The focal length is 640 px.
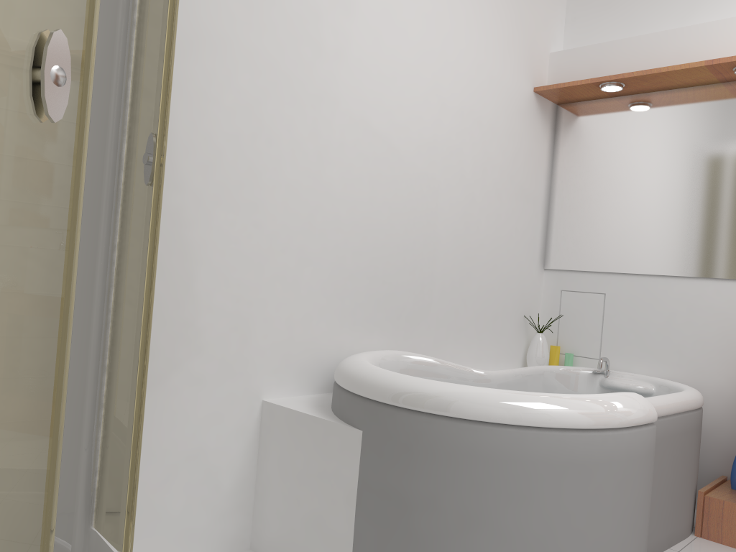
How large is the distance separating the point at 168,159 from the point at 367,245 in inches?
33.8

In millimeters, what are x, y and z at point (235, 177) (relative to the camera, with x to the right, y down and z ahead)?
(-406, -301, 1954)

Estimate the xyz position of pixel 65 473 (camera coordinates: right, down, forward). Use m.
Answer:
(-0.71, 0.46, 1.50)

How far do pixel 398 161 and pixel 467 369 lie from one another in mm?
873

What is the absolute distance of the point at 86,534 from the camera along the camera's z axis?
142cm

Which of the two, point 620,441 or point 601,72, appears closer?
point 620,441

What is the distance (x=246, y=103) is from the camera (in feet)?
6.45

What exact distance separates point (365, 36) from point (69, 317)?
71.4 inches

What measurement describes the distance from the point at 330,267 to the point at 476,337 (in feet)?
3.32

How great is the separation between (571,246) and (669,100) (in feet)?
2.73

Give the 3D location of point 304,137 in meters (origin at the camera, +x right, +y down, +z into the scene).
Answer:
(-0.21, -0.47, 2.14)

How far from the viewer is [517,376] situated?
9.16 feet

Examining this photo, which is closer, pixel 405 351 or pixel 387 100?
pixel 387 100

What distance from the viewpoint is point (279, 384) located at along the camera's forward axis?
213cm

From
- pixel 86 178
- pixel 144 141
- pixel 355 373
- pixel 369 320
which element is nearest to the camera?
pixel 144 141

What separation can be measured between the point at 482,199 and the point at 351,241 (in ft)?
2.90

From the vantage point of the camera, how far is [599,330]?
3209mm

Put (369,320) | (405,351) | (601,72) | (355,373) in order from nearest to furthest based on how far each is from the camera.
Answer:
(355,373)
(369,320)
(405,351)
(601,72)

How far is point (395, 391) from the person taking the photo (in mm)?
1700

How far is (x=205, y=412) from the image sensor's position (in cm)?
192

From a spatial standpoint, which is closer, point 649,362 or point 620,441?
point 620,441

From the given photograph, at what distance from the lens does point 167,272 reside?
180 centimetres

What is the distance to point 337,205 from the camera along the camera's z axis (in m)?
2.27
